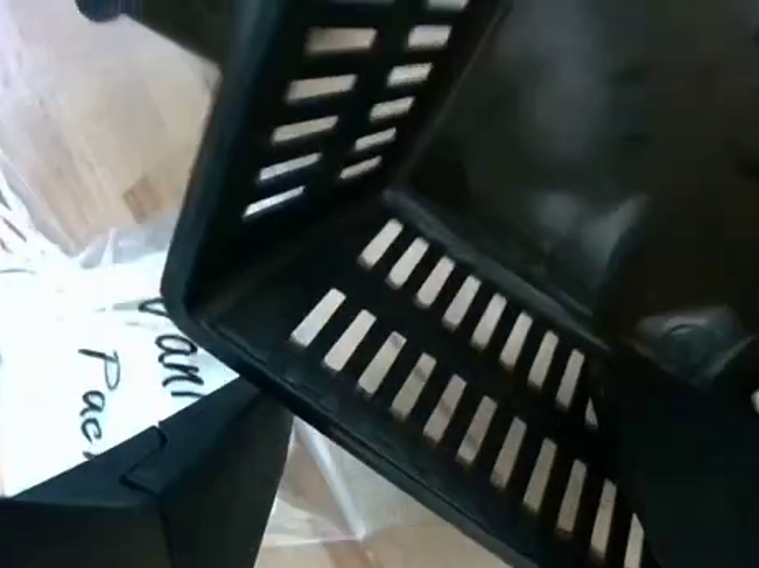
Q: How far are the gripper fingertips from the black basket @ (425,297)? A rough figure will do.
A: 0.02 metres in a straight line.
